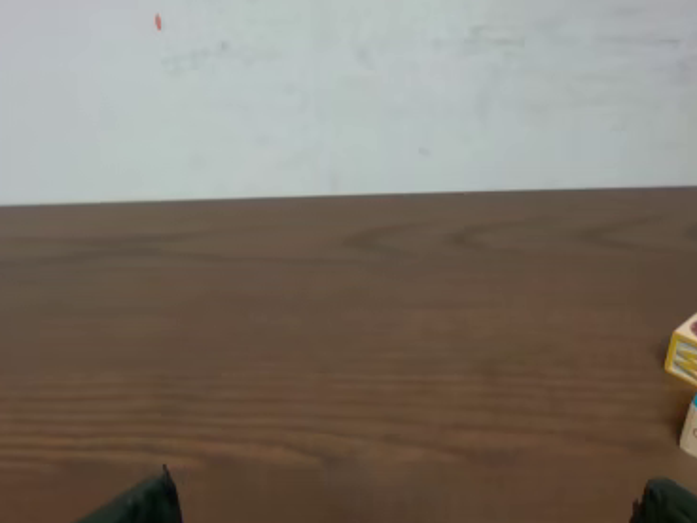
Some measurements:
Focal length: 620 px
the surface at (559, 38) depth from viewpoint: 20.8 in.
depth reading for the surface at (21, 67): 23.1 in.
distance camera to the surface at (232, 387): 14.8 in.
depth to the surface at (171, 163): 24.3 in.
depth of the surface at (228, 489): 12.1 in.
